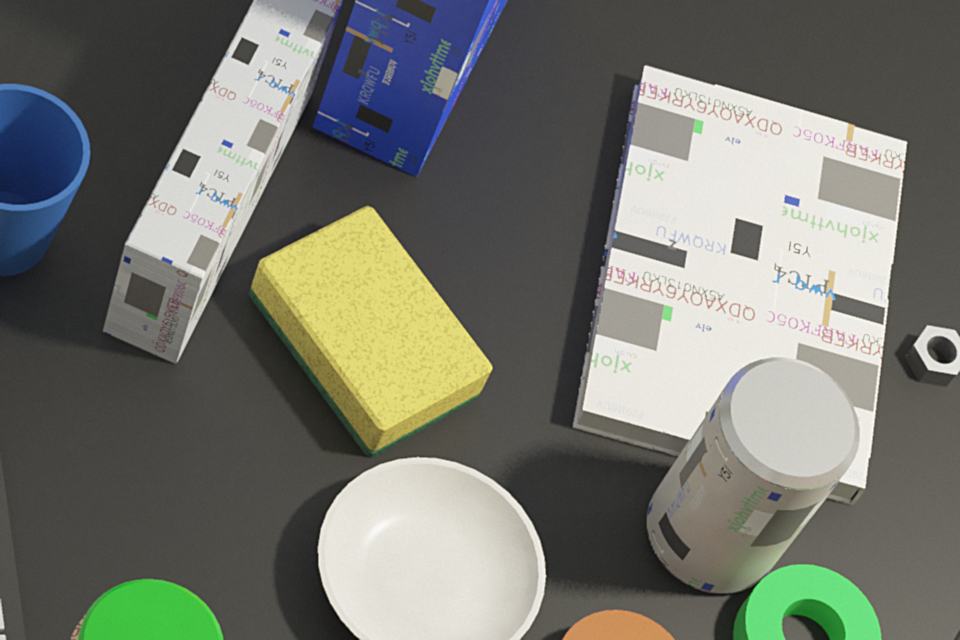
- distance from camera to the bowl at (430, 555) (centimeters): 133
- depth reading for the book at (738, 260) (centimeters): 143
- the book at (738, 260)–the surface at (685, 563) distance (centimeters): 17
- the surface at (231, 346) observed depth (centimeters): 136
